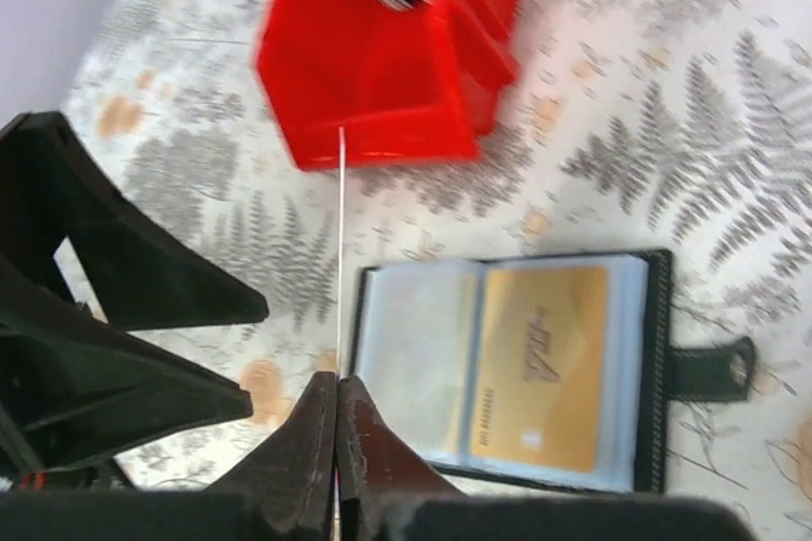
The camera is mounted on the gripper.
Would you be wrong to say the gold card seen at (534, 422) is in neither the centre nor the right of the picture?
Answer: yes
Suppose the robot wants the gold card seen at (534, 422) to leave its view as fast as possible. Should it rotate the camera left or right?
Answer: left
